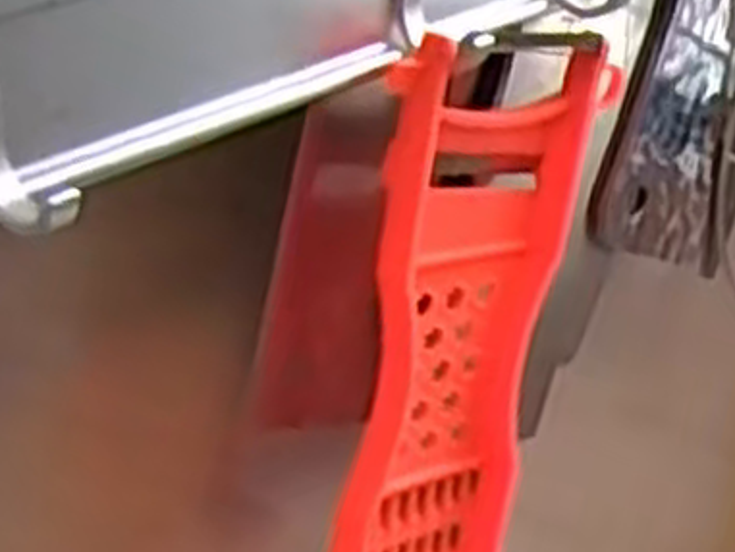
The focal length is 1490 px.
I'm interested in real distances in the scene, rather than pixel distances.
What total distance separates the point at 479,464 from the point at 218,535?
7.2 centimetres

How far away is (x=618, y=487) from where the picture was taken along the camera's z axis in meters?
0.574

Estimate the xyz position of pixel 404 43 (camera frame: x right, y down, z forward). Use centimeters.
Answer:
(0.8, -5.1, 32.7)

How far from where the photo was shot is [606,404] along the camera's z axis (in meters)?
0.551

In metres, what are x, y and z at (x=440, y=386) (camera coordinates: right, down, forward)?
(0.018, 0.027, 0.370)

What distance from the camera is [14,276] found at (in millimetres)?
335

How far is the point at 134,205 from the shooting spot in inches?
14.03

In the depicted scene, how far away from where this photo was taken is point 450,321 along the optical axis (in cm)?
36.2

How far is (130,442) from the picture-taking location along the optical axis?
380 millimetres

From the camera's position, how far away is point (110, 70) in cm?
28.6

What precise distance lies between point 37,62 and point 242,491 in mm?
178

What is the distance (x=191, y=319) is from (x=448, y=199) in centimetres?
7.9

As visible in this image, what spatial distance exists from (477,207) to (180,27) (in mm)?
89

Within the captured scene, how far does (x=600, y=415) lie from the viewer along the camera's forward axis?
553 mm

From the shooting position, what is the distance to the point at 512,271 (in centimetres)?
37.3

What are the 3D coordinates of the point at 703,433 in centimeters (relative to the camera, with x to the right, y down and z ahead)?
(13.8, 6.5, 60.6)

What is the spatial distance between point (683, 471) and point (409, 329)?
29.4cm
